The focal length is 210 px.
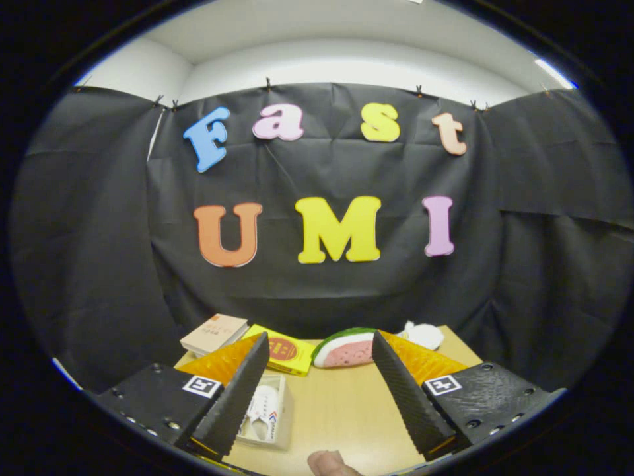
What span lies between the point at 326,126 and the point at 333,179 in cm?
31.6

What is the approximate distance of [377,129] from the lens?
0.87 meters

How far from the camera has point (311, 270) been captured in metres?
0.91

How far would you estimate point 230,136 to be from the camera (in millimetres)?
883

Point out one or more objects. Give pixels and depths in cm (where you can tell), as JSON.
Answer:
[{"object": "clear storage box", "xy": [271, 413]}, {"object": "watermelon-slice toy", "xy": [347, 348], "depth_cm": 60.9}, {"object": "tan book", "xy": [214, 332], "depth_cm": 66.5}, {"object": "wooden table", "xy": [340, 410]}]

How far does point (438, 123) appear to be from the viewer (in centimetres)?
84.6

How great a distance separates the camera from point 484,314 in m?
0.87

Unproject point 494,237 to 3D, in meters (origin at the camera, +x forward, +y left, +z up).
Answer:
(0.854, -0.959, 0.009)

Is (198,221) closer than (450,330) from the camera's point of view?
No

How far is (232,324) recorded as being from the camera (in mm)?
751

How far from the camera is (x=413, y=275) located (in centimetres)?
88.3

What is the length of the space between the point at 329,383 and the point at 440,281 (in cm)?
73.9

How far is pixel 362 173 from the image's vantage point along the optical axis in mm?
884

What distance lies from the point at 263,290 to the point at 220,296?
226 mm

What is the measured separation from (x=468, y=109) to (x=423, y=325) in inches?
56.74

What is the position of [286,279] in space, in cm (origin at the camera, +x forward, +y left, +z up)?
(91.0, 13.5, -20.6)
